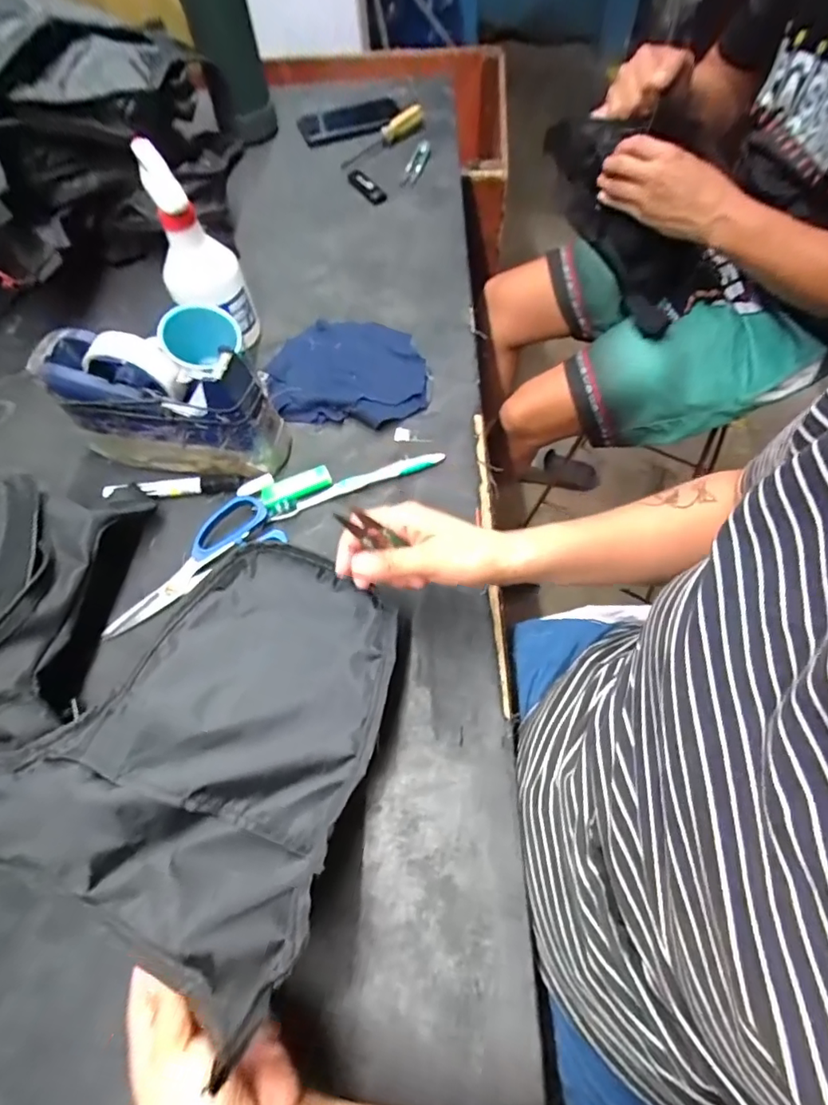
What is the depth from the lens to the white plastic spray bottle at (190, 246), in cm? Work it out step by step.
Edge pixels: (132, 150), (260, 324)
True size across the line of sight ≈ 22.5 cm
Apparent size = √((260 − 132)² + (324 − 150)²) = 216 px
Focal length ≈ 520 px
Distance = focal length × true size ÷ apparent size = 520 × 22.5 ÷ 216 = 54.2 cm
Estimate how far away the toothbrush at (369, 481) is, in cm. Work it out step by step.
Edge pixels: (272, 514), (444, 454)
True size across the line of sight ≈ 17.7 cm
Apparent size = √((444 − 272)² + (514 − 454)²) = 182 px
Distance = focal length × true size ÷ apparent size = 520 × 17.7 ÷ 182 = 50.6 cm
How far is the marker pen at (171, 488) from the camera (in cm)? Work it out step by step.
Edge pixels: (101, 494), (242, 481)
True size across the line of sight ≈ 14.2 cm
Apparent size = √((242 − 101)² + (494 − 481)²) = 142 px
Distance = focal length × true size ÷ apparent size = 520 × 14.2 ÷ 142 = 52.0 cm
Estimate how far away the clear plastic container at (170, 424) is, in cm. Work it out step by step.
Edge pixels: (30, 374), (285, 424)
True size across the line of sight ≈ 24.7 cm
Apparent size = √((285 − 30)² + (424 − 374)²) = 260 px
Distance = focal length × true size ÷ apparent size = 520 × 24.7 ÷ 260 = 49.4 cm
